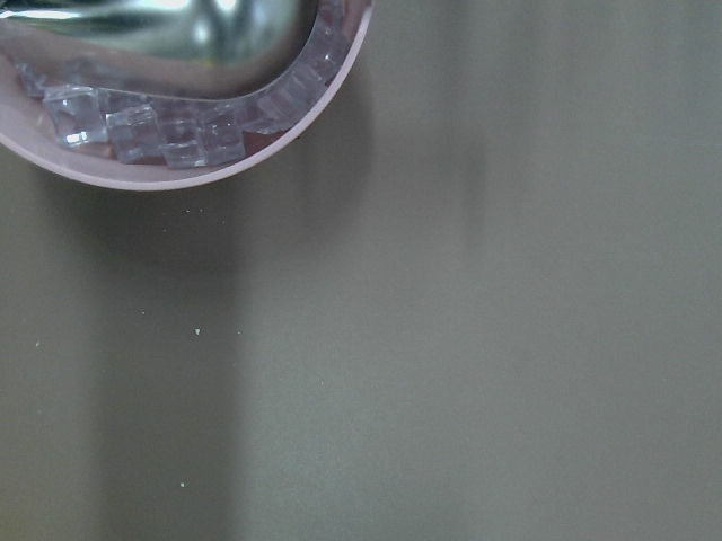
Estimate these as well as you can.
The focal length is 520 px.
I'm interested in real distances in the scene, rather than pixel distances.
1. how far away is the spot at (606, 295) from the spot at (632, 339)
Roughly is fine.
0.03 m
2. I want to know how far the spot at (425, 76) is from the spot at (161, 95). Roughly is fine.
0.15 m
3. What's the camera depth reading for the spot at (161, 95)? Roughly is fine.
0.24 m
